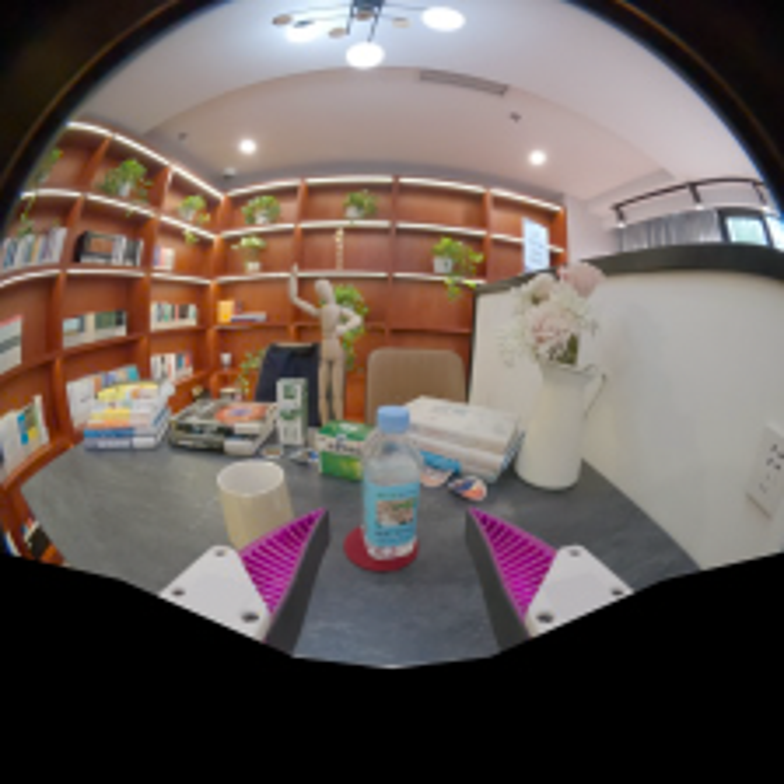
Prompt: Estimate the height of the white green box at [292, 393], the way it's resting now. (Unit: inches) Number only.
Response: 5.0

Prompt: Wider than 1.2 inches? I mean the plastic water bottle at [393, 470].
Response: Yes.

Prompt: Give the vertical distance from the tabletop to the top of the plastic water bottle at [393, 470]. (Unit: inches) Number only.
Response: 6.7

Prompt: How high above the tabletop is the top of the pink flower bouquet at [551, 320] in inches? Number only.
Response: 14.2

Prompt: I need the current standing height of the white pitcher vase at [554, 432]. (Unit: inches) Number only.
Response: 7.6

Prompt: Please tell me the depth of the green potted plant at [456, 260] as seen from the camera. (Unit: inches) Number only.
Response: 86.5

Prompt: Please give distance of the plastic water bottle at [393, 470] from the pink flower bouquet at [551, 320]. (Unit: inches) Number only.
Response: 11.7

